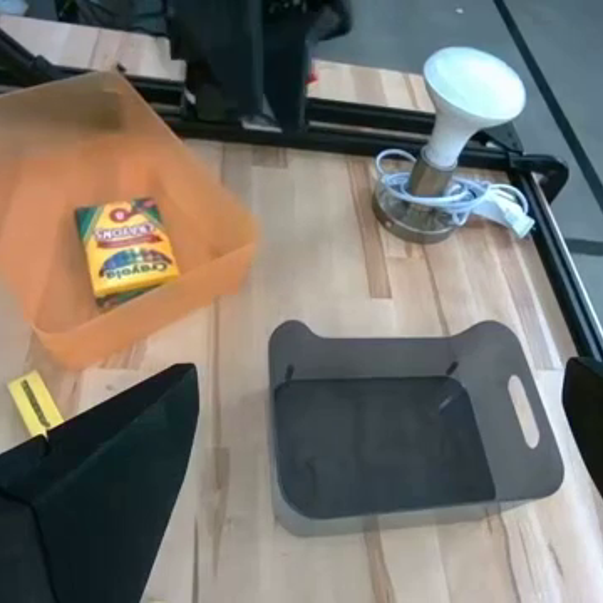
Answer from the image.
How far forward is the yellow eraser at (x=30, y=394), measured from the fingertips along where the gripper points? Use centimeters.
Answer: 24
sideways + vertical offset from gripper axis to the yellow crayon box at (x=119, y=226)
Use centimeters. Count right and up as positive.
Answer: (-21, -5)
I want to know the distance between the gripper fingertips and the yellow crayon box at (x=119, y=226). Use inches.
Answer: 17
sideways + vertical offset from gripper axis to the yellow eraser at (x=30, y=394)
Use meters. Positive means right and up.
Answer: (-0.23, -0.15)
